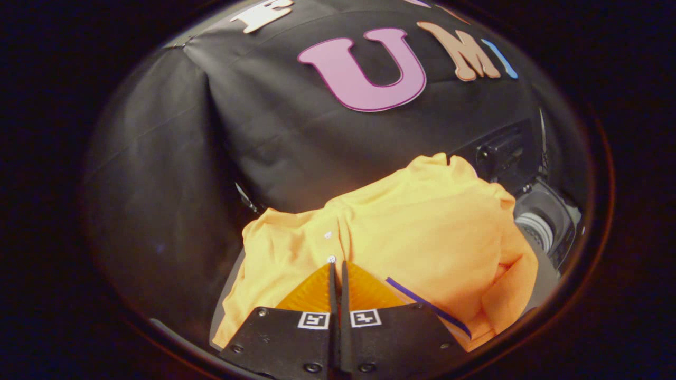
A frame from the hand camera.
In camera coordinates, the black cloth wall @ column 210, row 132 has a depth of 33.4 centimeters.
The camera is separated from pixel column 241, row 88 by 32.6 centimeters.
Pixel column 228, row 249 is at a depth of 32.4 centimeters.
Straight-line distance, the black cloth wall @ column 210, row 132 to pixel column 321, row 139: 31.8 centimeters.
